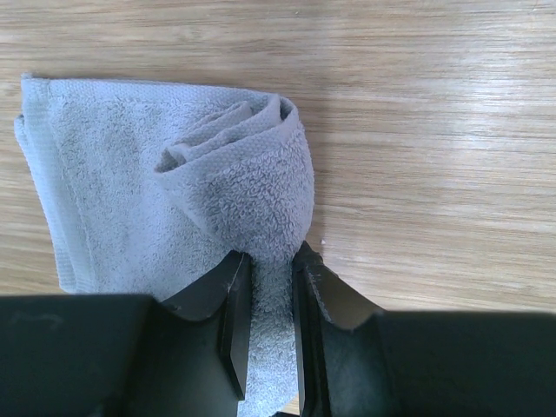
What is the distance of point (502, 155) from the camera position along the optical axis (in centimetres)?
12.9

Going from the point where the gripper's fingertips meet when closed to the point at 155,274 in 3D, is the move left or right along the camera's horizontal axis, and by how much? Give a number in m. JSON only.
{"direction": "left", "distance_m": 0.062}

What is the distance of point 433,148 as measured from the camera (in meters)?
0.13

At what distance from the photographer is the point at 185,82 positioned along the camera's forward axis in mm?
144

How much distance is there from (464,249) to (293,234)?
81 millimetres

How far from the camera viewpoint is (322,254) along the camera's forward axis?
0.554 feet

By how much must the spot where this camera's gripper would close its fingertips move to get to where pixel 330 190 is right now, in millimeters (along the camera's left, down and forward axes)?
(-26, -26, 3)

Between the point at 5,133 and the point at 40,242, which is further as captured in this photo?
the point at 40,242

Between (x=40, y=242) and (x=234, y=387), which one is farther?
(x=40, y=242)

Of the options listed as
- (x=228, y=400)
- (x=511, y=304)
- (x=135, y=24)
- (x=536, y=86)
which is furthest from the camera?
(x=511, y=304)

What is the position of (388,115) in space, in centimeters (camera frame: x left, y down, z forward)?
(-4.3, -3.6, 13.2)

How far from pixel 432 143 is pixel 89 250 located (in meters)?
0.18

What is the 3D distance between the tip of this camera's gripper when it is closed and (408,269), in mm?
67

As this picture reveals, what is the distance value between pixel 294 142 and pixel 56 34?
116 mm

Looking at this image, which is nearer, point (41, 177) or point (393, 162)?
point (393, 162)

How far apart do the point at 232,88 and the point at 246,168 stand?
40mm

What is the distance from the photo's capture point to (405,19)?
116 millimetres

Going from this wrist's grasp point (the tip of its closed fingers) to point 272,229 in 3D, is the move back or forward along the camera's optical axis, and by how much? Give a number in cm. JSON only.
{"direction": "back", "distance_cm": 2.4}

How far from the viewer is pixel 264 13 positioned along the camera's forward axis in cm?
12.5

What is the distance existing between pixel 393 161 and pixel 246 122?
6.2 cm

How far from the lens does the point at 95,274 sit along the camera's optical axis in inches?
7.64

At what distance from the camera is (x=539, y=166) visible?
12.8cm

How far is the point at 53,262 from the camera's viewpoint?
0.22m

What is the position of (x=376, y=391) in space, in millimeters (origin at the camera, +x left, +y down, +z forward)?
(-12, 23, 43)

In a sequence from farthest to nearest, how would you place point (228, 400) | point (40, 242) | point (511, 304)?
1. point (40, 242)
2. point (511, 304)
3. point (228, 400)

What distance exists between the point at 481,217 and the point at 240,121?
0.356ft

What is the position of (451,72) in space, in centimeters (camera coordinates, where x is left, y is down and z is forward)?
(-6.1, -4.8, 12.0)
